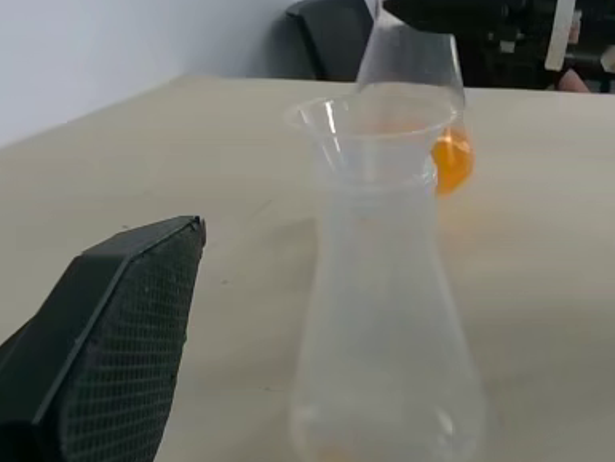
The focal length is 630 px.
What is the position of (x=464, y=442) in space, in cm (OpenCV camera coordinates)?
(6.8, 9.2, 27.2)

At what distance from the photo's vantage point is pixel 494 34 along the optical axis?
339 mm

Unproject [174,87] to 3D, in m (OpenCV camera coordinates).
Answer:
(-0.193, -0.213, 0.944)

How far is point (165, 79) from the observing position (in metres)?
0.892

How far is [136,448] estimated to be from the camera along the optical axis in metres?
0.076

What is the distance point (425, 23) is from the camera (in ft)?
1.149

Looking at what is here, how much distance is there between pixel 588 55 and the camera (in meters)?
0.343

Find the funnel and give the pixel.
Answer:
(371, 123)

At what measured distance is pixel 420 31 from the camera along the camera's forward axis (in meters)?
0.361

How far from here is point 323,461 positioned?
10.74 inches

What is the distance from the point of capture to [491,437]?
27.4 cm

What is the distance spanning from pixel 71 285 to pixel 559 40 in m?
0.326
